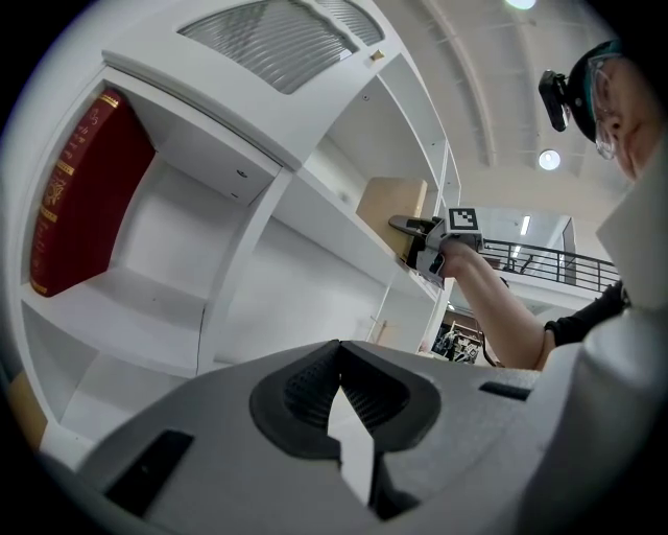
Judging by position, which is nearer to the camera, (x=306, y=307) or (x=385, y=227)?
(x=385, y=227)

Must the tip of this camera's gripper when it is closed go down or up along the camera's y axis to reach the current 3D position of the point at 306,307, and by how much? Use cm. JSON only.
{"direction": "down", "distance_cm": 7.8}

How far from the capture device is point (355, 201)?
53.4 cm

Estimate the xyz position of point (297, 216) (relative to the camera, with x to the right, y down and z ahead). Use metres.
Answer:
(-0.074, -0.096, 0.296)

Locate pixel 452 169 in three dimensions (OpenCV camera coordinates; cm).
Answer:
(56.4, -46.6, 58.8)

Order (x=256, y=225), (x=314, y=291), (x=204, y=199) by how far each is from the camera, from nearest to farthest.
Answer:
(x=256, y=225)
(x=204, y=199)
(x=314, y=291)

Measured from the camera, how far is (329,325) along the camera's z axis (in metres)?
0.555

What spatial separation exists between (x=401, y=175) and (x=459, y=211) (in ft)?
0.941

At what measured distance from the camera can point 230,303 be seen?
13.8 centimetres

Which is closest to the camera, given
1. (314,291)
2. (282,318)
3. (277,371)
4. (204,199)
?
(277,371)

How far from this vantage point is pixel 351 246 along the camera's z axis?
346mm

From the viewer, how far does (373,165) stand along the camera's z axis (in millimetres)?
470

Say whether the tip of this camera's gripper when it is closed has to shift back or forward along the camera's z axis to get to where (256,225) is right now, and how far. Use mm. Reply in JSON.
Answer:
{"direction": "forward", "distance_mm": 32}

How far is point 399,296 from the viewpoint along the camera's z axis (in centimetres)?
71.5

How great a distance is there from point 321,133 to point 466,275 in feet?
1.008

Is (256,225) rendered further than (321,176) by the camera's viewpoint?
No

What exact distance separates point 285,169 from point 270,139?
0.035m

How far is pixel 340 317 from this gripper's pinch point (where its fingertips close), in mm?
497

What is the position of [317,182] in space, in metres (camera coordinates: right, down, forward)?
(-0.022, -0.100, 0.175)

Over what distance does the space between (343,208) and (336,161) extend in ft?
1.174

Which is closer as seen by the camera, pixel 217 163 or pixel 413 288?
pixel 217 163

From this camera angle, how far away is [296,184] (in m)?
0.176

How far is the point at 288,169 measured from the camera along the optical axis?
0.150 m

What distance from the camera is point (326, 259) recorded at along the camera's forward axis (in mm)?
496

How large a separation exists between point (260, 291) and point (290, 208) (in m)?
0.233

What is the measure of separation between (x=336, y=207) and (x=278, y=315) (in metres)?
0.352

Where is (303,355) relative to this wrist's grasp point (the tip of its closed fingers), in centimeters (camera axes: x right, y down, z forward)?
(-2.7, -0.1, -2.7)
